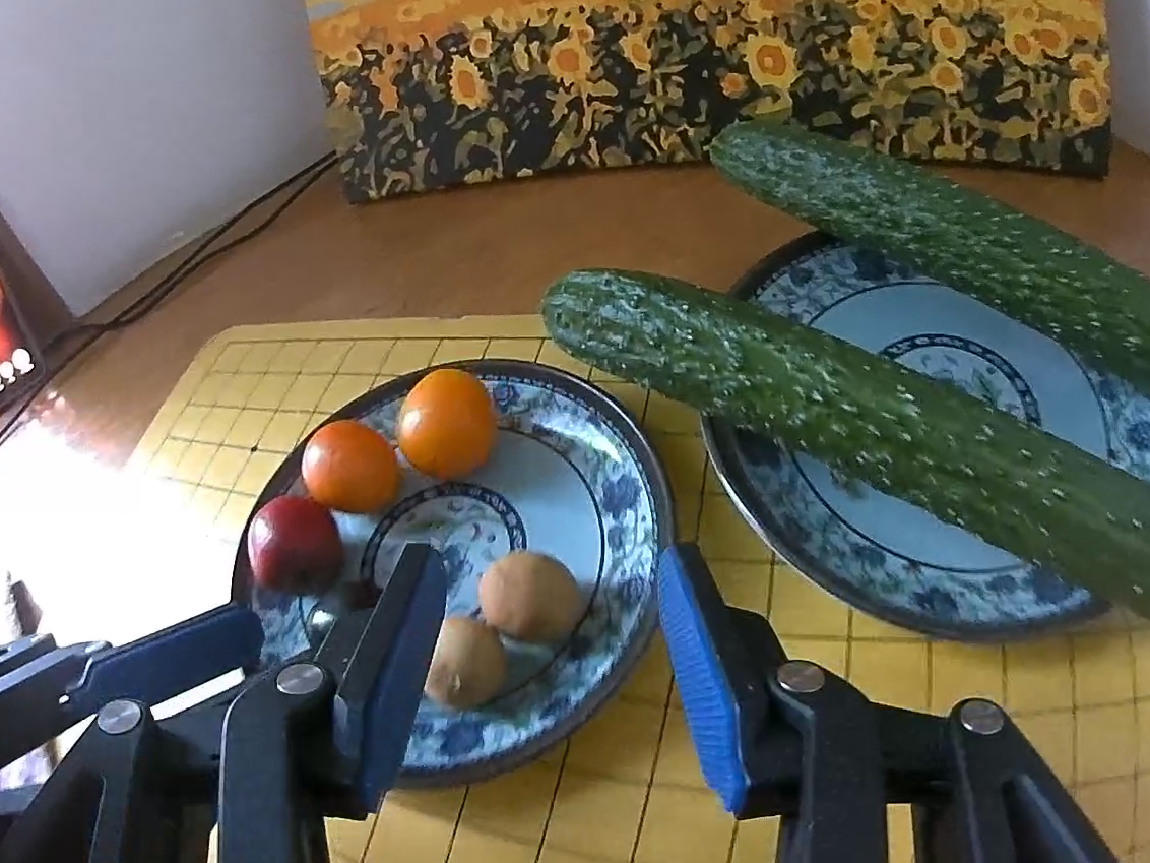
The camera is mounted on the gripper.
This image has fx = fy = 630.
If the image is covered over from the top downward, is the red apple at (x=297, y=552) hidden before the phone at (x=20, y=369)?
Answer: no
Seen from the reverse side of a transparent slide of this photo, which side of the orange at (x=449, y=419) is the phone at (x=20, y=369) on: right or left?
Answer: right
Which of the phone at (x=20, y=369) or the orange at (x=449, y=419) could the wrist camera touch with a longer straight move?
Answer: the phone
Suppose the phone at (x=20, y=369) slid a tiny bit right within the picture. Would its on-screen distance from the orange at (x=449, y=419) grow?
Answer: no
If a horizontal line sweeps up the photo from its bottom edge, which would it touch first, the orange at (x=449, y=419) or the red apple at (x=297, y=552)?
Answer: the red apple
